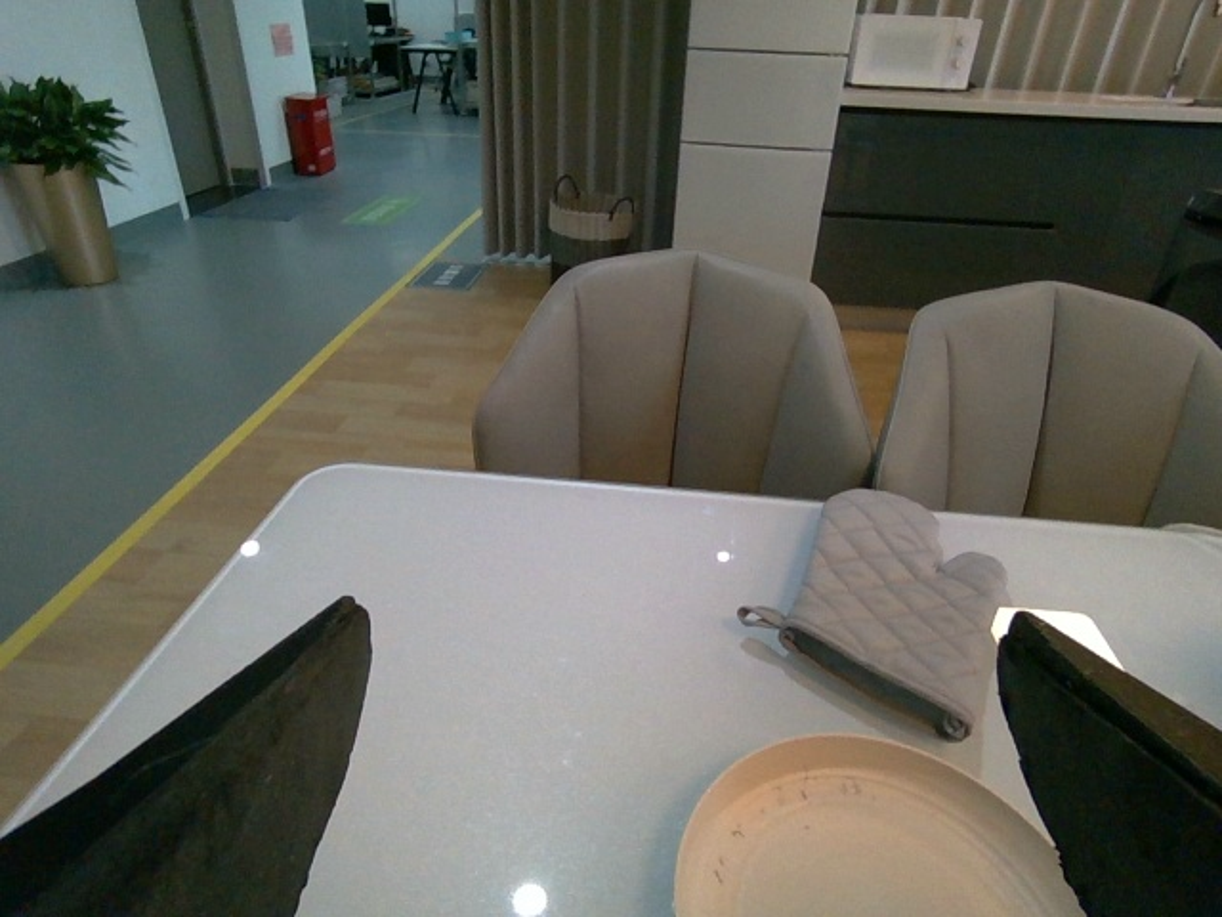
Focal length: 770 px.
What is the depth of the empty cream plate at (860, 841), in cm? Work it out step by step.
Actual span ≈ 19.3 cm
Opposite edges: (686, 826), (1032, 826)
Apparent span = 1032 − 686 = 346 px
Depth = focal length × actual span ÷ apparent span = 770 × 19.3 ÷ 346 = 43.0 cm
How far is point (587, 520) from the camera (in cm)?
74.5
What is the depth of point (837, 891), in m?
0.41
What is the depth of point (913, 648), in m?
0.54
